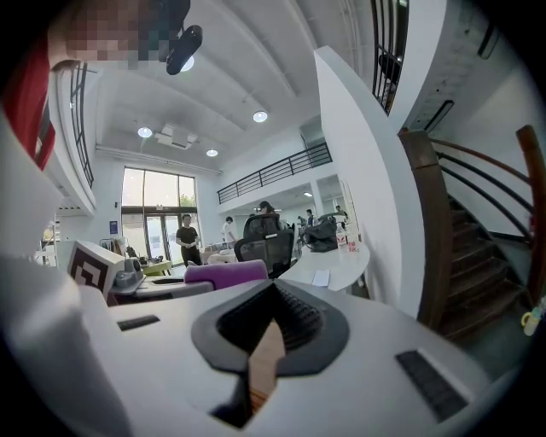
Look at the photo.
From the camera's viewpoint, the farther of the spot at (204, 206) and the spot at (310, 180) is the spot at (204, 206).
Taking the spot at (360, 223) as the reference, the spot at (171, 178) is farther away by 322 cm.
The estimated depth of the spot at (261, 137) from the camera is 474 cm.
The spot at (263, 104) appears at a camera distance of 369 cm.
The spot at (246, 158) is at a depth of 508 cm.
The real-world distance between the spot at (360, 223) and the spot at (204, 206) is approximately 583 cm.
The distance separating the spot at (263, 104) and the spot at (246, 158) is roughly 218 cm.
